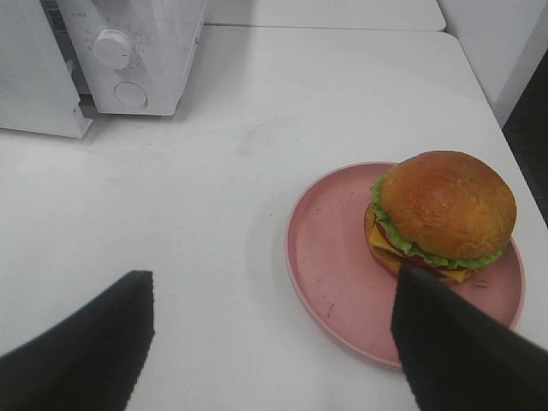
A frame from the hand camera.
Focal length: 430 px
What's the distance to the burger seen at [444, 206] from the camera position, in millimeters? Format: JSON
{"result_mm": 320}
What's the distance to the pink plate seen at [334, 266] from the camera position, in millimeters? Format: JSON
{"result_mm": 392}
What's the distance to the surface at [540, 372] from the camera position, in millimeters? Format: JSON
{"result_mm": 70}
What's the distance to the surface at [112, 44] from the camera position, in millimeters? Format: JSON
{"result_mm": 430}
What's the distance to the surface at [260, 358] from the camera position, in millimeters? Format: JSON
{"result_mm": 345}
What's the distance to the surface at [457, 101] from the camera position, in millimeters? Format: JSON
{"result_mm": 576}
